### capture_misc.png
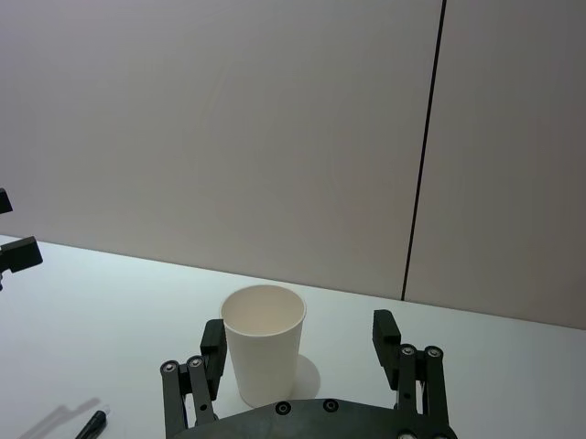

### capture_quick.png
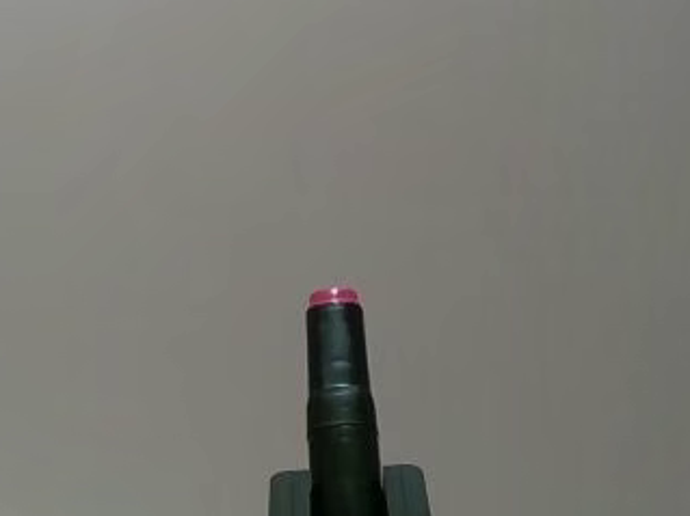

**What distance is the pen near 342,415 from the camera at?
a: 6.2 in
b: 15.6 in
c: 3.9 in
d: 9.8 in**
a: 6.2 in

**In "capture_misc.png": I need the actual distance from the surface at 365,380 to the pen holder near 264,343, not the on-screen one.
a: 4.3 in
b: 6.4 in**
b: 6.4 in

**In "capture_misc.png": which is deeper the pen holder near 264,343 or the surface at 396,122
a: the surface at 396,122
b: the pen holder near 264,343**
a: the surface at 396,122

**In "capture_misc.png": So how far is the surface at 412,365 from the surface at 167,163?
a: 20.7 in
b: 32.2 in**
a: 20.7 in

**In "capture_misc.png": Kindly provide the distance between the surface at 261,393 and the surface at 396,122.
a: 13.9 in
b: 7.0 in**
a: 13.9 in

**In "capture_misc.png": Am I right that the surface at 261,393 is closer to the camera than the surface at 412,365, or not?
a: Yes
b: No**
b: No

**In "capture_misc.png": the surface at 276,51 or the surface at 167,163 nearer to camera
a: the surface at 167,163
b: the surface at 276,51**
b: the surface at 276,51

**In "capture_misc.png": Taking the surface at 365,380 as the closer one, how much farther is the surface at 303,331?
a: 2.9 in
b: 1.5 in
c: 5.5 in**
a: 2.9 in

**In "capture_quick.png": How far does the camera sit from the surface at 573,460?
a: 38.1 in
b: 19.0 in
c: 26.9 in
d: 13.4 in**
d: 13.4 in

